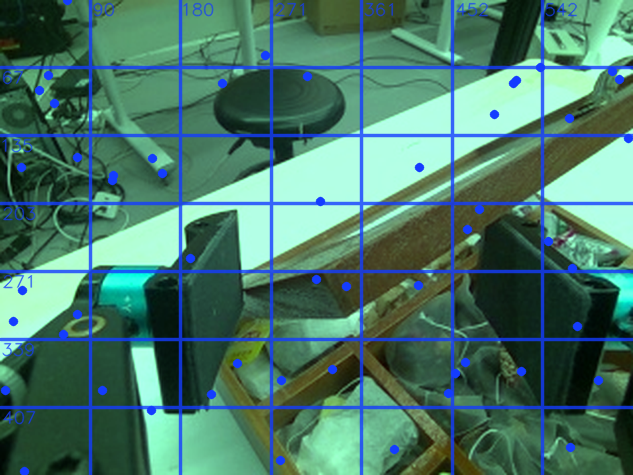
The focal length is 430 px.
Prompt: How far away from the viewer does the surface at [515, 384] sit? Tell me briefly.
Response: Roughly 23.0 cm.

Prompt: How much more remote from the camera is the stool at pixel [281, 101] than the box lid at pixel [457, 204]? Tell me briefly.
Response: About 90.7 cm further away.

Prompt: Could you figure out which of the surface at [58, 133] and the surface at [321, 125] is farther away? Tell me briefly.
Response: The surface at [58, 133] is the more distant one.

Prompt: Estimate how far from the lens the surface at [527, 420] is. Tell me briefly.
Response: It's about 22.2 cm away.

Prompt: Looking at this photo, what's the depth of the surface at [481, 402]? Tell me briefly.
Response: It's 20.5 cm away.

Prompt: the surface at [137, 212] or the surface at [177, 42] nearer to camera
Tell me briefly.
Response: Looks like the surface at [137, 212].

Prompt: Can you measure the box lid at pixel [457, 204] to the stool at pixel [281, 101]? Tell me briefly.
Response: I'd say 96.3 cm.

